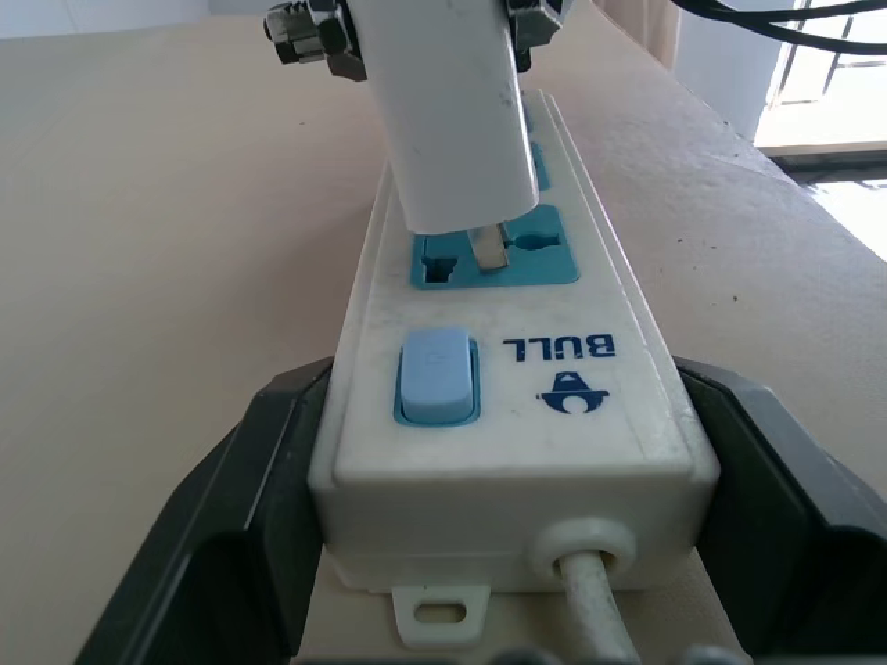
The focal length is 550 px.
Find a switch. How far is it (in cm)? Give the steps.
Pixel: (437, 376)
Endpoints: (397, 376), (477, 376)
Apparent span = 477 − 397 = 80 px
Actual span ≈ 1.2 cm
Distance = focal length × actual span ÷ apparent span = 550 × 1.2 ÷ 80 = 8.2 cm
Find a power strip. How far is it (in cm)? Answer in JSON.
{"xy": [507, 402], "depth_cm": 8.3}
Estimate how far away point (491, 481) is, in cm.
7.4
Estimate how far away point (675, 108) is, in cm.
25.9
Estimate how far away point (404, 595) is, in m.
0.089
